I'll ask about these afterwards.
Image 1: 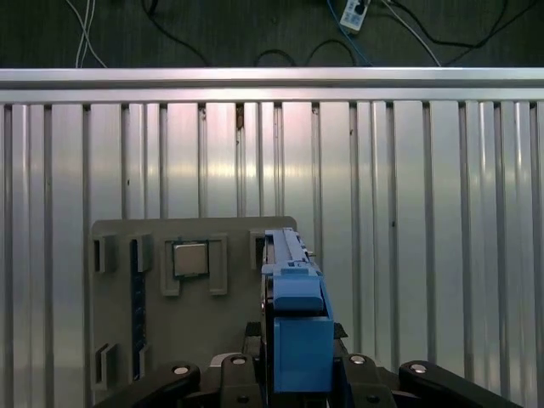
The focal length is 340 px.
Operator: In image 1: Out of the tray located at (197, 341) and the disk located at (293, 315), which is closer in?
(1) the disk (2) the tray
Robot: (1)
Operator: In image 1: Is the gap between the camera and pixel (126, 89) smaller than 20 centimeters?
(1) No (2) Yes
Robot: (1)
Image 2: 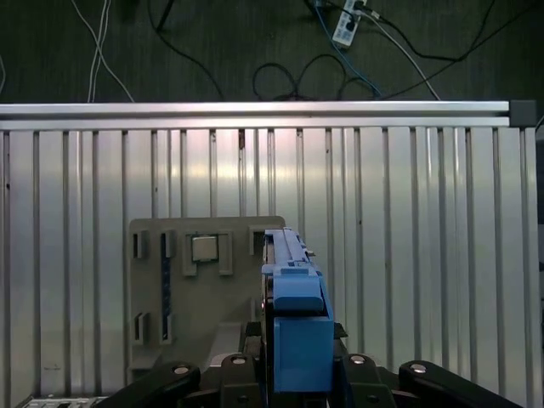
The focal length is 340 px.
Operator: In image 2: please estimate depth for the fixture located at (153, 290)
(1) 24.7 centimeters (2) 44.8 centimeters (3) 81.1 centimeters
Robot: (2)
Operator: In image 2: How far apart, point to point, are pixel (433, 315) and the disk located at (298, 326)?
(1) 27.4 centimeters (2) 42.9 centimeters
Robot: (2)
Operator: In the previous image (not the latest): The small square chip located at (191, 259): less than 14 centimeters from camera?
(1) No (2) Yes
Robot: (1)
